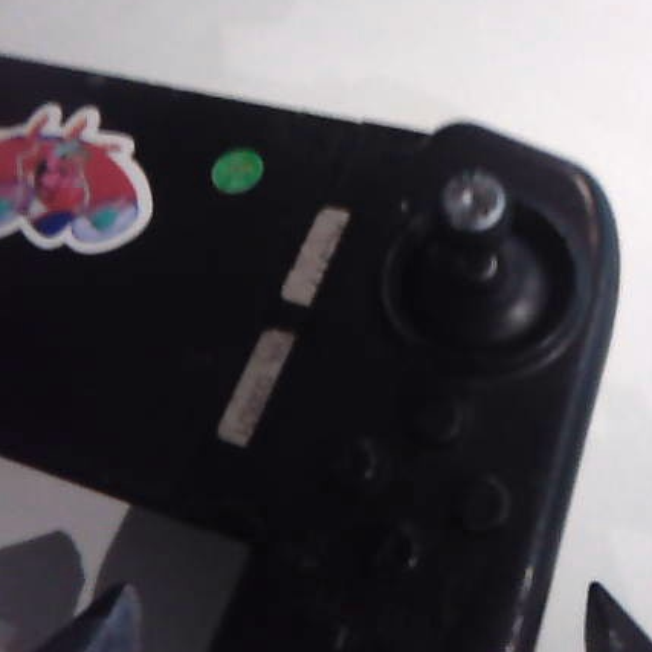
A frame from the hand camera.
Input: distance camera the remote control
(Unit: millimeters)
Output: 109
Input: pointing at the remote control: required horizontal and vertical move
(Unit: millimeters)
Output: 10 left and 23 up
